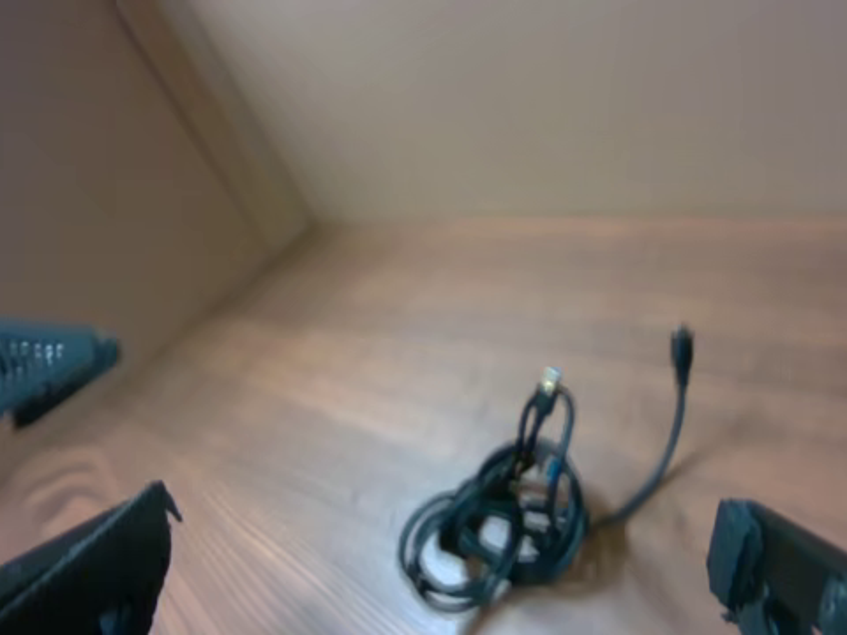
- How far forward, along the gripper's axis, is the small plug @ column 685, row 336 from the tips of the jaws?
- about 29.4 centimetres
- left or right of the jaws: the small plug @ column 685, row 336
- right
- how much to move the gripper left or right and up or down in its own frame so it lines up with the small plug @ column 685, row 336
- right by 16.6 centimetres; down by 11.0 centimetres
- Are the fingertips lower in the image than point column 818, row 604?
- no
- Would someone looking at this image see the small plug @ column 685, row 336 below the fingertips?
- no
